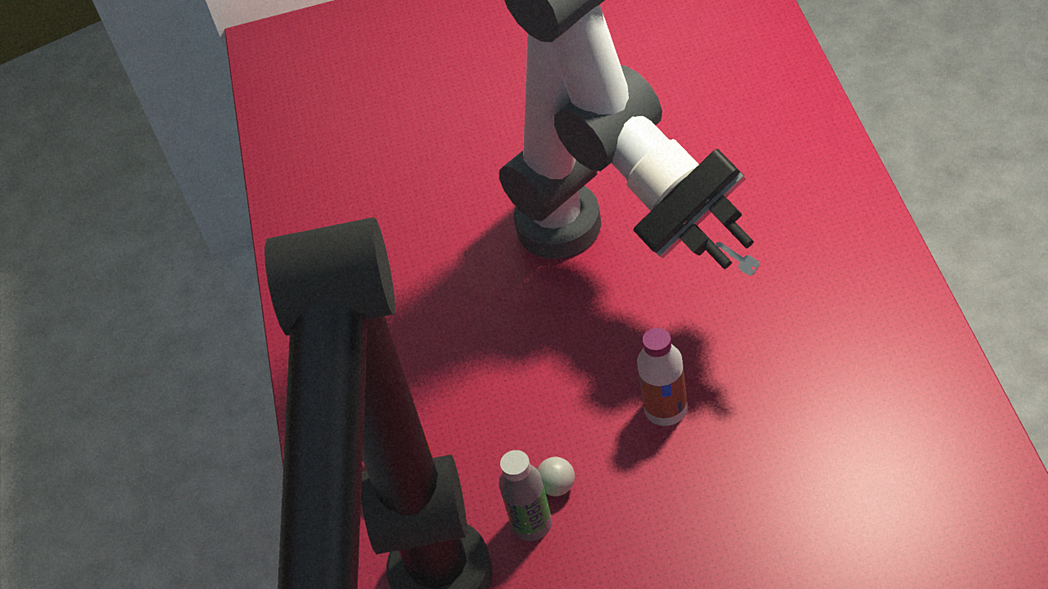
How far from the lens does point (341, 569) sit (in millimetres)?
1220

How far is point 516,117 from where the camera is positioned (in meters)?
2.083

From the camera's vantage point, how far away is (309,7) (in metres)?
2.301

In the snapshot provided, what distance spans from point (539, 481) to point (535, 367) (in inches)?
9.20

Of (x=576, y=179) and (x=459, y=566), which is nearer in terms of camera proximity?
(x=459, y=566)

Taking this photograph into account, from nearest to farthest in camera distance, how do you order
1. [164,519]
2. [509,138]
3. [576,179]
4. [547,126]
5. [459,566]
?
1. [459,566]
2. [547,126]
3. [576,179]
4. [509,138]
5. [164,519]

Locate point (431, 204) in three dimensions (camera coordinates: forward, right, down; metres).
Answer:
(2.003, -0.122, -0.119)

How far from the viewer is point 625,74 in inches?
66.50

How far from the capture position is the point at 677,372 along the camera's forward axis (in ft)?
5.460

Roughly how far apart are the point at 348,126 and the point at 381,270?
0.899 metres

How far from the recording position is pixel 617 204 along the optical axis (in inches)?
76.93

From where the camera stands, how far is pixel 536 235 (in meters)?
1.894

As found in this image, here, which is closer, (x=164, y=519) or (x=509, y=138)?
(x=509, y=138)

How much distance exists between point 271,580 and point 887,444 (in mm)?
1271

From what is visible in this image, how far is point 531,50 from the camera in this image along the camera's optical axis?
64.39 inches

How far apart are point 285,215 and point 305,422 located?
835 mm

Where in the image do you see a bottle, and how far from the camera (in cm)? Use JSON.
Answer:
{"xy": [524, 496], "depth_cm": 159.3}

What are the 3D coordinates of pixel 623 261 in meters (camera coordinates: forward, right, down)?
(1.892, 0.123, -0.041)
